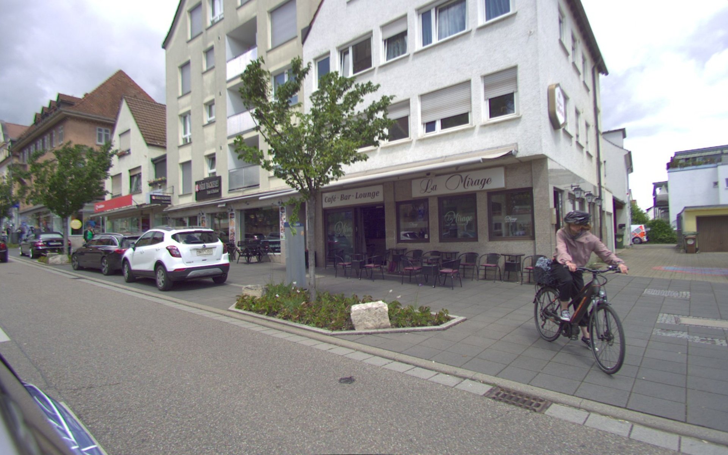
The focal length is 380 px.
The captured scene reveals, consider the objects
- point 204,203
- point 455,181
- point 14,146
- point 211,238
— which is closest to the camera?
point 211,238

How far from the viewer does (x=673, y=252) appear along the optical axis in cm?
2113

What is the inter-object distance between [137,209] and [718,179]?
53294mm

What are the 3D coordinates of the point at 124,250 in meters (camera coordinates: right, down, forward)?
(-7.13, 0.73, 11.56)

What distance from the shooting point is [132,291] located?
9.47 m

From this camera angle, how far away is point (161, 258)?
961 centimetres

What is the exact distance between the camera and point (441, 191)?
37.9 feet

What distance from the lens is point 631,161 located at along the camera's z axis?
97.6 ft

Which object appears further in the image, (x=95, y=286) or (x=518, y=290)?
(x=95, y=286)

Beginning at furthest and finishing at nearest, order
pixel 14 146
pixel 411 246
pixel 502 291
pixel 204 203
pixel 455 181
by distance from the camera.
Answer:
1. pixel 14 146
2. pixel 204 203
3. pixel 411 246
4. pixel 455 181
5. pixel 502 291

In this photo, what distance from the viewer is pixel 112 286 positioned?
10.3 m

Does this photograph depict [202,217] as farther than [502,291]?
Yes

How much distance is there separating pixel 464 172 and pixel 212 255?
7.46m

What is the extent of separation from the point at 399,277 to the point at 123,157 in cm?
2464

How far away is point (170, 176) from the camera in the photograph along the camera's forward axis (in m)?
22.3

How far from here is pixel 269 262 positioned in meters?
16.0

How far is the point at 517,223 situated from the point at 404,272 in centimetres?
391

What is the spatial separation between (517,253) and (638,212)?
4405 cm

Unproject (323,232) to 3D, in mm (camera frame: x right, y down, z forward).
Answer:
(-1382, 264, 14872)

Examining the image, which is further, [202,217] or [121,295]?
[202,217]

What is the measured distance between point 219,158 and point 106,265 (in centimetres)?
769

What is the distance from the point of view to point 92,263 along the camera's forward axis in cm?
1385

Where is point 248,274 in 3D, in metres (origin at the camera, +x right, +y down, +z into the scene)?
(-3.59, 1.55, 12.40)
